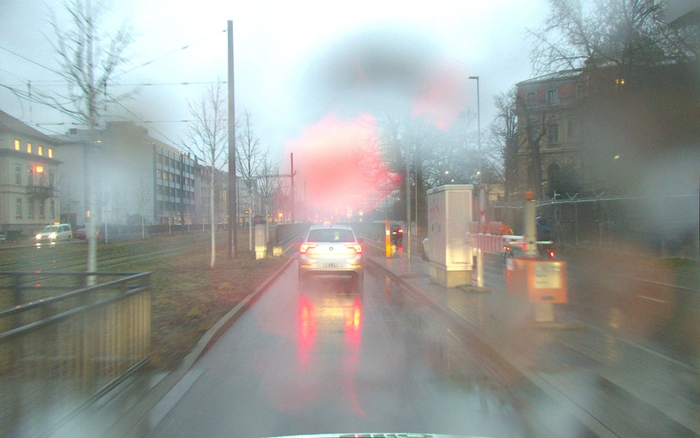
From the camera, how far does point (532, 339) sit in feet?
23.9

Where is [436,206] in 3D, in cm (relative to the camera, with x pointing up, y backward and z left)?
(20, -1400, -193)

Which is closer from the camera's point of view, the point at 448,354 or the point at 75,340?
the point at 75,340

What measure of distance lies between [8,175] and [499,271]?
73590 mm

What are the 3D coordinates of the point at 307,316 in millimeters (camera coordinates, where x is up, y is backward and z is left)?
(-2308, -14171, 1172)

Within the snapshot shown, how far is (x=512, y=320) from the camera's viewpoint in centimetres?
801

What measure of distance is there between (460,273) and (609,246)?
8654 millimetres

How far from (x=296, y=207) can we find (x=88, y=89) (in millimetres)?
6280

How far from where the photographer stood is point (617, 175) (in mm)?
4286

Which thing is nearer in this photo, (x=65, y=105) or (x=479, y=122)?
(x=65, y=105)

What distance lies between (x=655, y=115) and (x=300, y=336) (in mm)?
10986

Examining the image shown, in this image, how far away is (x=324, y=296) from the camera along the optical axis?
46.6ft

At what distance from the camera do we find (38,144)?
7612cm

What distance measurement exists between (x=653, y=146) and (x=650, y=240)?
0.65 metres

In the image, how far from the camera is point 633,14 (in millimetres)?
3894

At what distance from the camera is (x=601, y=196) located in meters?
4.30

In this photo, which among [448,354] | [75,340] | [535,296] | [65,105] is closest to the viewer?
[75,340]

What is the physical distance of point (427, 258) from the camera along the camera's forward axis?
1294cm

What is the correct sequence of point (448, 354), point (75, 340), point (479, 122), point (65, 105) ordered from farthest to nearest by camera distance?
point (448, 354) → point (479, 122) → point (65, 105) → point (75, 340)

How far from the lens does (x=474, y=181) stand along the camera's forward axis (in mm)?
10755

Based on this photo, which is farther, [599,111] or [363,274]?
[363,274]

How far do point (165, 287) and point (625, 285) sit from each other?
11.4m

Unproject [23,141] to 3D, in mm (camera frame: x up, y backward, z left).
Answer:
(8741, -72577, 40925)
